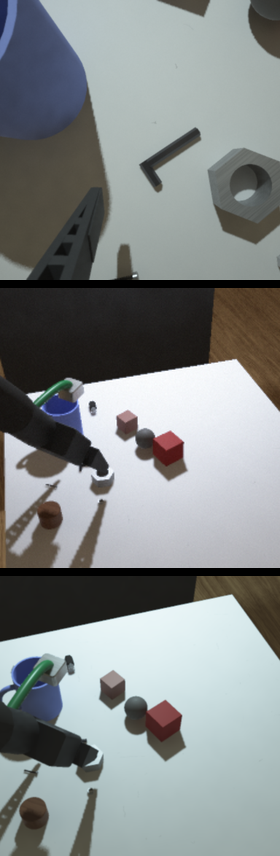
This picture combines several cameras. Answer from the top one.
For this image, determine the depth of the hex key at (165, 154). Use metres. Depth: 0.16 m.
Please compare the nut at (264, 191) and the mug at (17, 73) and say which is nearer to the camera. The nearer one is the mug.
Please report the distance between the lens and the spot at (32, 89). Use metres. The camera is 0.11 m from the spot at (32, 89).
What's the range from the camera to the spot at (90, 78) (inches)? It's about 7 in away.
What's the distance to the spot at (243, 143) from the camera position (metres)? Looks like 0.17 m.
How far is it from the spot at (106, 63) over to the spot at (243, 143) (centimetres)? Estimated: 11 cm.
